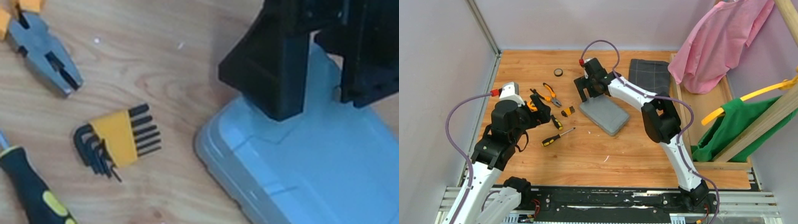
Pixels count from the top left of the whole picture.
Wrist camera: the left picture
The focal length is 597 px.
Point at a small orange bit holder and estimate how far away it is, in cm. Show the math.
Position in the image: (116, 138)
Edge pixels: (106, 115), (130, 164)
Apparent size = √((130 - 106)² + (164 - 115)²) = 55 px
Actual size ≈ 3.6 cm
Depth = focal length × actual size / apparent size = 597 × 3.6 / 55 = 39.1 cm
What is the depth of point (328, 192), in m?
0.393
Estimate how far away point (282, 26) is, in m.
0.321
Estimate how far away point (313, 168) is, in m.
0.394
